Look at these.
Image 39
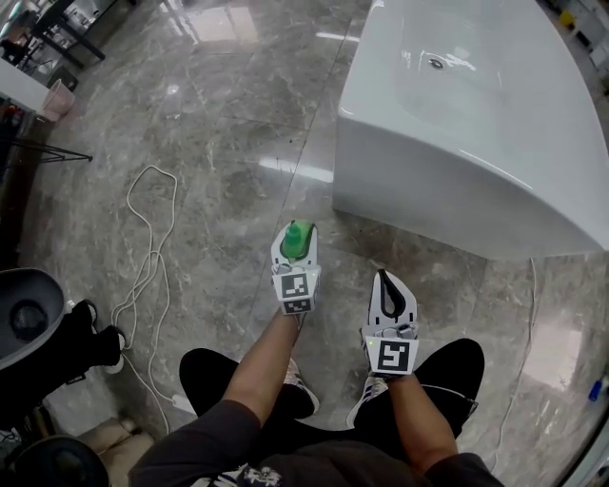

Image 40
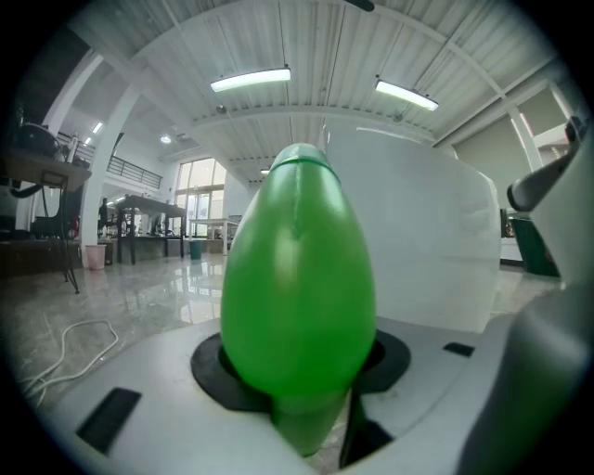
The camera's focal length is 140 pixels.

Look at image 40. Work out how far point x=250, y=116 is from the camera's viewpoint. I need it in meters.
Around 2.18 m
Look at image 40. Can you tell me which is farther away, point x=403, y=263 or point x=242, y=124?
Point x=242, y=124
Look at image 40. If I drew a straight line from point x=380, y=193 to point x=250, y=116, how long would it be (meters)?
Around 3.24 m
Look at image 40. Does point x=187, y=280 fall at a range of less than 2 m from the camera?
Yes
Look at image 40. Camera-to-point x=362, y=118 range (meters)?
Around 2.11 m
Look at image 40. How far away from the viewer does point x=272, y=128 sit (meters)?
Around 2.81 m
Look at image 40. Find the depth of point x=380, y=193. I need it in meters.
Around 0.22 m
